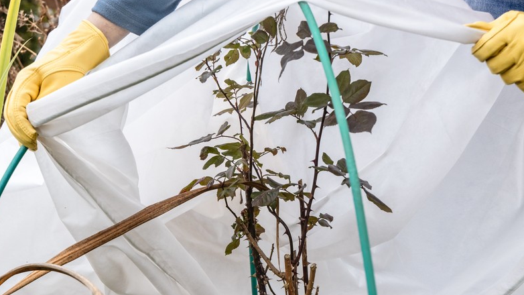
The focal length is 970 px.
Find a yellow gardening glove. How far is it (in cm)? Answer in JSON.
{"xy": [52, 76], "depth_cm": 136.2}
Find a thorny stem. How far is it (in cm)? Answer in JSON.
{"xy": [252, 230], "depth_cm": 147.2}
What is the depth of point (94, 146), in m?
1.344
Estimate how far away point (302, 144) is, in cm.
158.5
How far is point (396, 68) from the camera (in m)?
1.527
